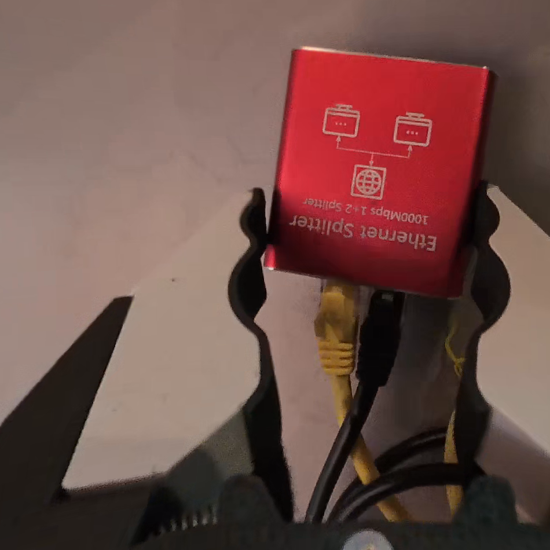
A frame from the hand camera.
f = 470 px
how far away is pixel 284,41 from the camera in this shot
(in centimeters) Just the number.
15.3
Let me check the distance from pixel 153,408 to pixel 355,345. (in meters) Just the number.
0.076
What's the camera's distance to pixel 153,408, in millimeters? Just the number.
76
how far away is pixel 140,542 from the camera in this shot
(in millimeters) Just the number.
62
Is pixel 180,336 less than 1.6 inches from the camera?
nope
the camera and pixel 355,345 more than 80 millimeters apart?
yep
